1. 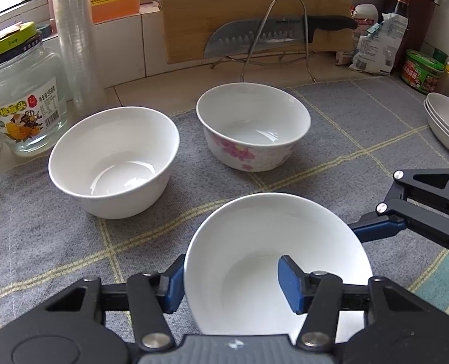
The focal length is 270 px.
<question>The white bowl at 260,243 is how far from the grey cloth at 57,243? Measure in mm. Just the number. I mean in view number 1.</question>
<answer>167</answer>
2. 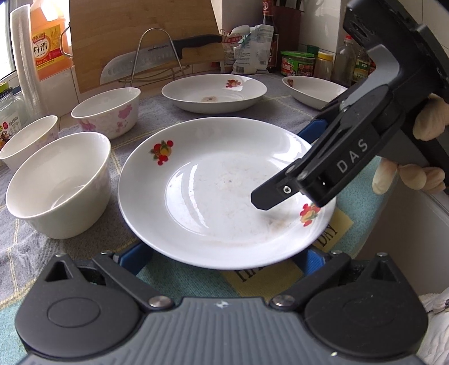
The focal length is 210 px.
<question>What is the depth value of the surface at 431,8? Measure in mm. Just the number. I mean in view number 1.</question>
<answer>412</answer>
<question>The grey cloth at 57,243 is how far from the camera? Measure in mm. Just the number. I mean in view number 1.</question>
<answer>192</answer>
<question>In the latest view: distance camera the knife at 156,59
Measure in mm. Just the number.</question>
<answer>372</answer>
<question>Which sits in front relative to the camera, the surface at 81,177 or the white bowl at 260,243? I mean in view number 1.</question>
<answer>white bowl at 260,243</answer>
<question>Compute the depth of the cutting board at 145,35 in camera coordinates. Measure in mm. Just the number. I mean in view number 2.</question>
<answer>343</answer>
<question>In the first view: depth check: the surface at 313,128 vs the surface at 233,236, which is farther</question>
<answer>surface at 313,128</answer>
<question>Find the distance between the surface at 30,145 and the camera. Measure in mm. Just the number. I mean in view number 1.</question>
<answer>260</answer>
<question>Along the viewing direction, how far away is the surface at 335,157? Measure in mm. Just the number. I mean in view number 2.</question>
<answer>90</answer>
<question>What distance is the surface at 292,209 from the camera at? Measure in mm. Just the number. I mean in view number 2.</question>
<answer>166</answer>
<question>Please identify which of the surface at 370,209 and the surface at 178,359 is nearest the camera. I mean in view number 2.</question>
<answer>surface at 178,359</answer>
